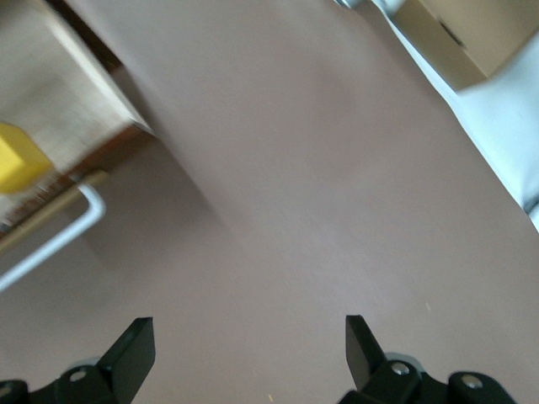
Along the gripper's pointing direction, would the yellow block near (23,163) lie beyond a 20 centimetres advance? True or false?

False

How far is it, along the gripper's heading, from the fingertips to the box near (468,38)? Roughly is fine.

About 26 centimetres.

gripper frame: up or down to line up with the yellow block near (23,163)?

You'd move up.

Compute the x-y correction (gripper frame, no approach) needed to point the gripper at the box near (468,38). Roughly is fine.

It's 26 centimetres right and 24 centimetres up in the gripper's frame.

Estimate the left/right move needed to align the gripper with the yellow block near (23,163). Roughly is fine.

Looks like 22 centimetres left.

